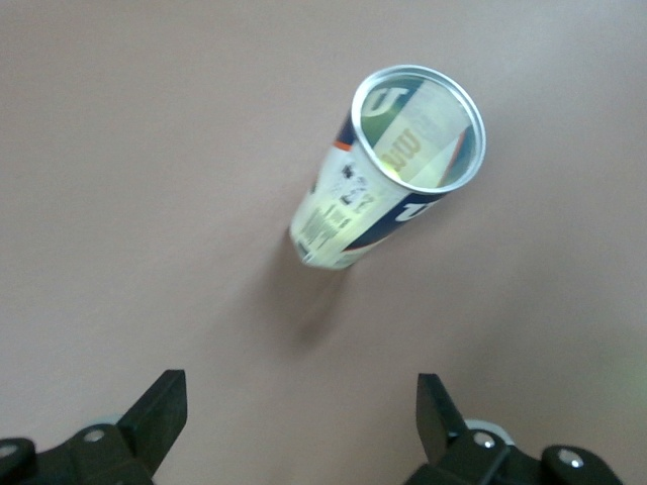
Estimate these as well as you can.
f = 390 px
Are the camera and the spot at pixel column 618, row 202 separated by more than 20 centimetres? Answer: Yes.
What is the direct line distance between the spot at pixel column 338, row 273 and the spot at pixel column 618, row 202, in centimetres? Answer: ~40.6 centimetres.
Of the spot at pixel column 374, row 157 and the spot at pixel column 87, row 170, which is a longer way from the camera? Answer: The spot at pixel column 87, row 170.
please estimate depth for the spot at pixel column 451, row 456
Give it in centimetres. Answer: ~9.8 centimetres.
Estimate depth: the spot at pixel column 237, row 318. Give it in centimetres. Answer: ~35.2 centimetres.
